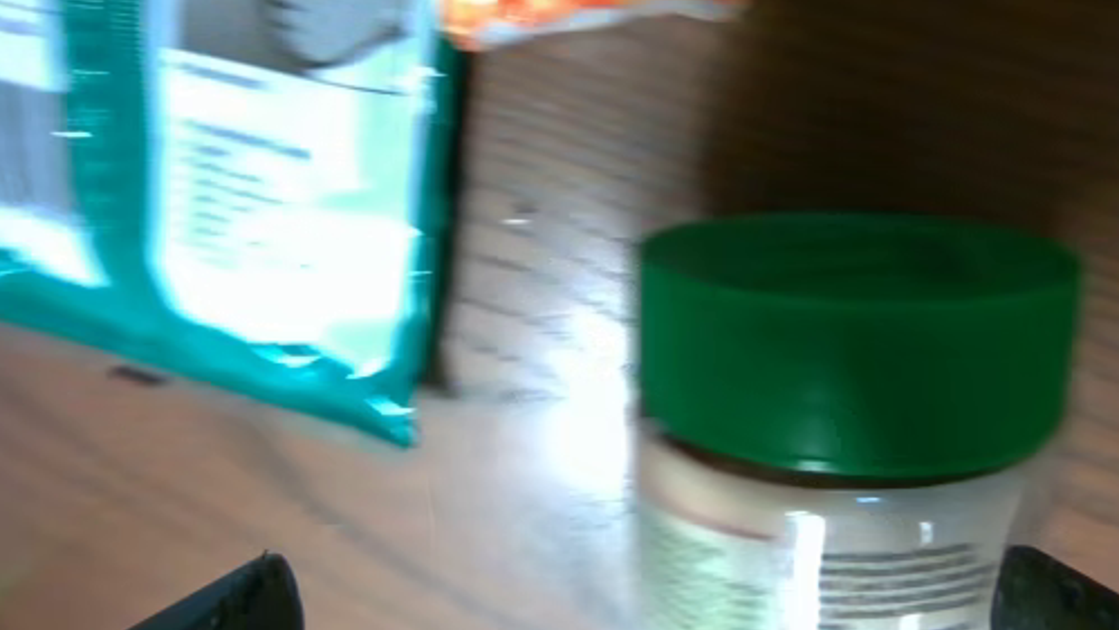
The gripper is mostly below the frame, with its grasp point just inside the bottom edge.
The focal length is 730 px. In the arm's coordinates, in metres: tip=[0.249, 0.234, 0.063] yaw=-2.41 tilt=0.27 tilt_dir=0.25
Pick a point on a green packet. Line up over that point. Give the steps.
Green packet: pixel (196, 108)
Spot straight below the gripper: (715, 410)
Error right in the image ≈ -0.109 m
Error up in the image ≈ 0.064 m
Image right, in the arm's axes = (cos(yaw), sin(yaw)) = (cos(-2.41), sin(-2.41)) = (-0.744, -0.668)
Image up, in the arm's axes = (-sin(yaw), cos(yaw)) = (0.668, -0.744)
Move = error right × image right + error up × image up = -0.109 × (-0.744, -0.668) + 0.064 × (0.668, -0.744) = (0.124, 0.025) m
Target = tip + move = (0.249, 0.234) + (0.124, 0.025) = (0.373, 0.259) m
Distance to move = √(0.124² + 0.025²) = 0.126 m
Lined up to begin with (within 0.02 m)? 0.126 ≥ 0.02, so no
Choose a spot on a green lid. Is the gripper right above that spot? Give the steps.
Green lid: pixel (857, 335)
Spot straight below the gripper: (715, 410)
Error right in the image ≈ 0.025 m
Error up in the image ≈ 0.035 m
Image right, in the arm's axes = (cos(yaw), sin(yaw)) = (cos(-2.41), sin(-2.41)) = (-0.744, -0.668)
Image up, in the arm's axes = (-sin(yaw), cos(yaw)) = (0.668, -0.744)
Move = error right × image right + error up × image up = 0.025 × (-0.744, -0.668) + 0.035 × (0.668, -0.744) = (0.005, -0.043) m
Target = tip + move = (0.249, 0.234) + (0.005, -0.043) = (0.254, 0.191) m
Distance to move = √(0.005² + (-0.043)²) = 0.043 m
Lined up (within 0.02 m)? 0.043 ≥ 0.02, so no
